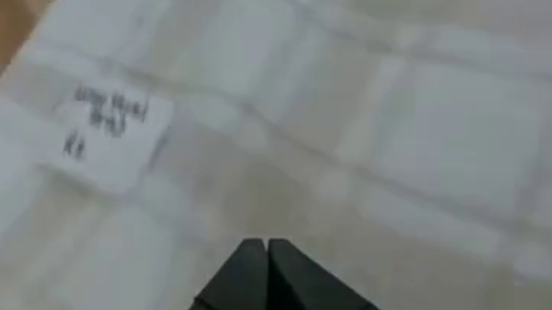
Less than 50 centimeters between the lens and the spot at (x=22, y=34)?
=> yes
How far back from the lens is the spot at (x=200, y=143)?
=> roughly 15.8 centimeters
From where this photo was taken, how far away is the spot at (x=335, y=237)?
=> roughly 13.0 centimeters
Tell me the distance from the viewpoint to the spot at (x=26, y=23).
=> roughly 22.3 centimeters
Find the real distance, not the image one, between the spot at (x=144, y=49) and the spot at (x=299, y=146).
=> roughly 8.0 centimeters
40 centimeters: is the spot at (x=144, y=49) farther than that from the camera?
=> no
